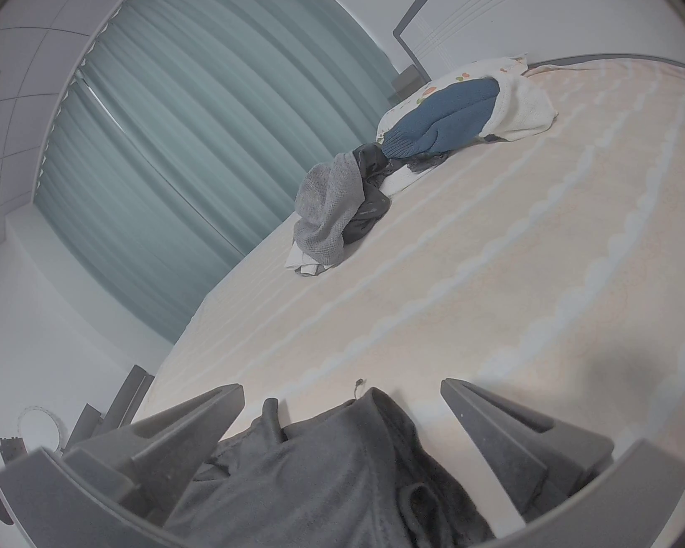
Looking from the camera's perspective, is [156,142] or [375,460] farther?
[156,142]

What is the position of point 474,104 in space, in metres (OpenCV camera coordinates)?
(0.191, -0.244, 0.235)

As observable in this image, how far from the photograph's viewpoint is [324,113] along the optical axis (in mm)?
1188

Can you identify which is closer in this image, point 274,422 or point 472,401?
point 472,401

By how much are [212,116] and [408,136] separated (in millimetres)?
1464

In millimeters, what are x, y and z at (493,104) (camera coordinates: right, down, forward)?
(211, -235, 215)

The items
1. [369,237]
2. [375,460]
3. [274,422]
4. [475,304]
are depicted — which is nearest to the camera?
[375,460]

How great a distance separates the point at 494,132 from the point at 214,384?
1.967ft

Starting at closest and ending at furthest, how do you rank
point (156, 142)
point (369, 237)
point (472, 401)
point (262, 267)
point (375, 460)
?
point (472, 401) < point (375, 460) < point (369, 237) < point (262, 267) < point (156, 142)

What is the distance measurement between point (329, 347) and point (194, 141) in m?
1.69

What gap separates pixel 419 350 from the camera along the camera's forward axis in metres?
0.14

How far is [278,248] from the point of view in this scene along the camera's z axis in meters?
0.74

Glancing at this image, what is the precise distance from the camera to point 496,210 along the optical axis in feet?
0.58

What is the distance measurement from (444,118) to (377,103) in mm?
1303

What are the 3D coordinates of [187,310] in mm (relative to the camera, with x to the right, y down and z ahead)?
(-1530, 359, 1835)

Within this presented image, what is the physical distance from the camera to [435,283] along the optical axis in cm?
17.3

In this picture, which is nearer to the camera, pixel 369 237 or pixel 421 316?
pixel 421 316

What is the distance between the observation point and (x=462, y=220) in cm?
20.3

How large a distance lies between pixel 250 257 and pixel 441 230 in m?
1.09

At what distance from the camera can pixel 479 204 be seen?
201mm

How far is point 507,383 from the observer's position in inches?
3.54

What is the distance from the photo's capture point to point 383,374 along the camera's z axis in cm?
14.6

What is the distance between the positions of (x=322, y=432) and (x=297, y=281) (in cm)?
27.8
